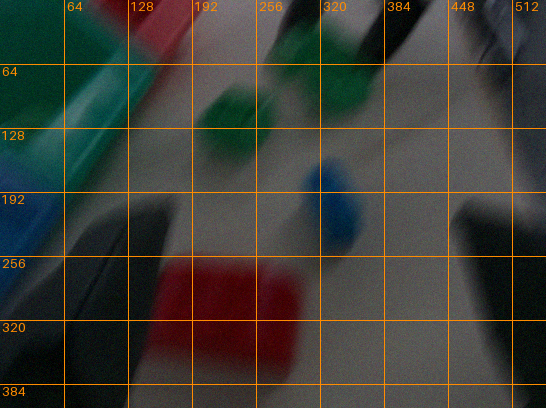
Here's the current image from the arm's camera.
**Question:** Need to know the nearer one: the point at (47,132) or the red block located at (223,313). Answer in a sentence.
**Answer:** Between the point at (47,132) and the red block located at (223,313), the one closer to the camera is the red block located at (223,313).

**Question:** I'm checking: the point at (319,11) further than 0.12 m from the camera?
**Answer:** Yes

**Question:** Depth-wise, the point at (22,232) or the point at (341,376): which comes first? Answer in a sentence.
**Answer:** Comparing the point at (22,232) and the point at (341,376), the smaller distance from the camera belongs to the point at (341,376).

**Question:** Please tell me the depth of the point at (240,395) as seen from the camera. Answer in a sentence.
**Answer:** The distance from the camera to the point at (240,395) is 0.138 m.

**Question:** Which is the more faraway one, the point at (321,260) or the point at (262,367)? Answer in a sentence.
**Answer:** Between the point at (321,260) and the point at (262,367), the object deeper in the scene is the point at (321,260).

